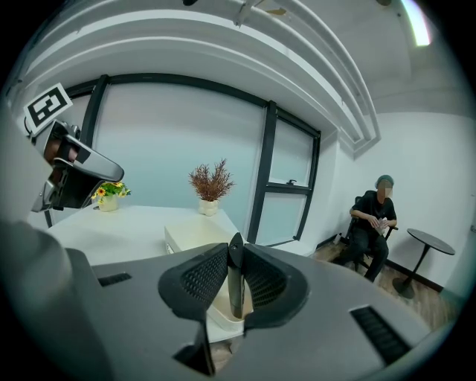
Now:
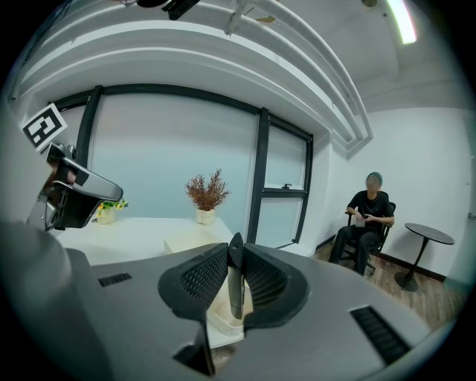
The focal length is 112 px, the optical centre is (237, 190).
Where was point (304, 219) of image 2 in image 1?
[307, 217]
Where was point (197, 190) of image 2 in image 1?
[201, 179]
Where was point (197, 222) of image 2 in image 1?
[199, 213]
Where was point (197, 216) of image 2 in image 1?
[200, 207]
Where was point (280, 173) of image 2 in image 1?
[285, 168]
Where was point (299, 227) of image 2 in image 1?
[301, 224]
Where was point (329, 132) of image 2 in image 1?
[337, 130]
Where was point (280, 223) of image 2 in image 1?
[282, 219]
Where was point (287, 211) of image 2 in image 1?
[290, 208]
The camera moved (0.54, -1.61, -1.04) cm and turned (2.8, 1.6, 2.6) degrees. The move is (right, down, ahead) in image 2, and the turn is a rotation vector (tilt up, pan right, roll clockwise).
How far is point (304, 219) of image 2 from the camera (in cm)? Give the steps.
Same point in image 1: (307, 217)
Lens distortion: too large to triangulate
Estimated depth ≈ 150.6 cm
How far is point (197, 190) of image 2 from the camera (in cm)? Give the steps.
Same point in image 1: (201, 179)
Lens distortion: small
Corrected for the turn = (201, 179) rotated by (-2.8, -1.6, -2.6) degrees = (197, 186)
Parallax in y = 186 - 190 = -4 px, too small to triangulate
Estimated depth ≈ 51.4 cm
